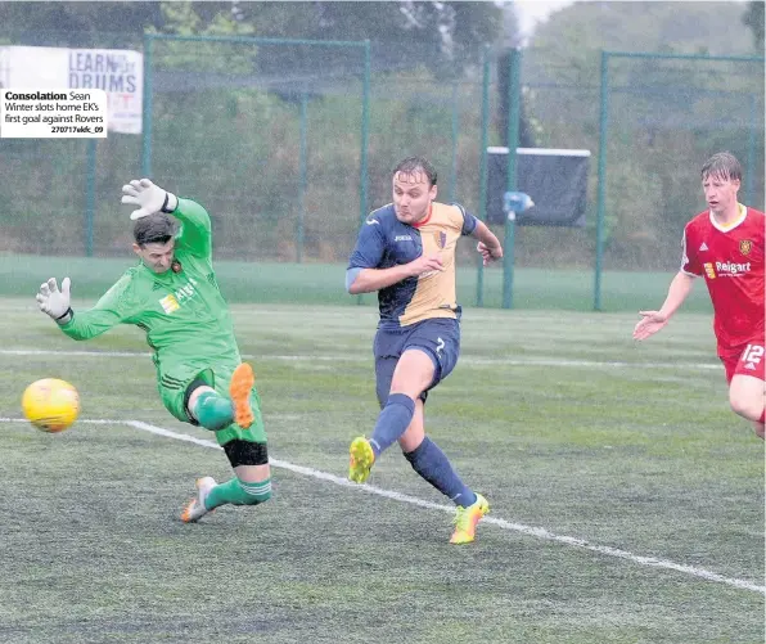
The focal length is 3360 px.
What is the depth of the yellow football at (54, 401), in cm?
1566.3
